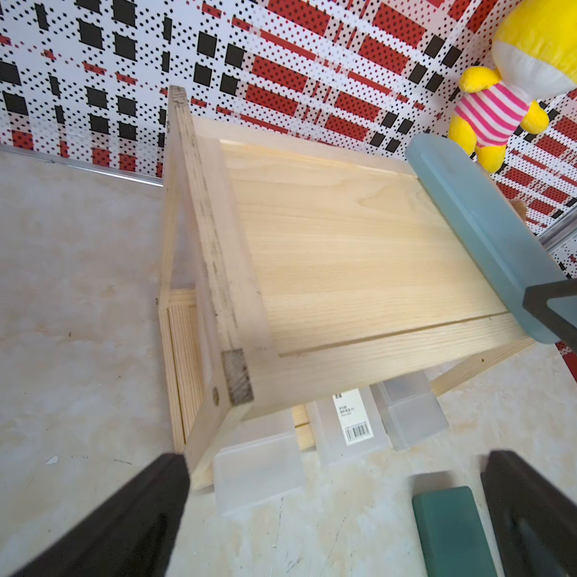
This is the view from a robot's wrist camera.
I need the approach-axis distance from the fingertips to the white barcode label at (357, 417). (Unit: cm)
approx. 17.7cm

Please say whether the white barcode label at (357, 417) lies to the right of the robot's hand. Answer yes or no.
yes

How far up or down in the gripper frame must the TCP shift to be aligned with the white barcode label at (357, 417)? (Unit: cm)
down by 17.6cm

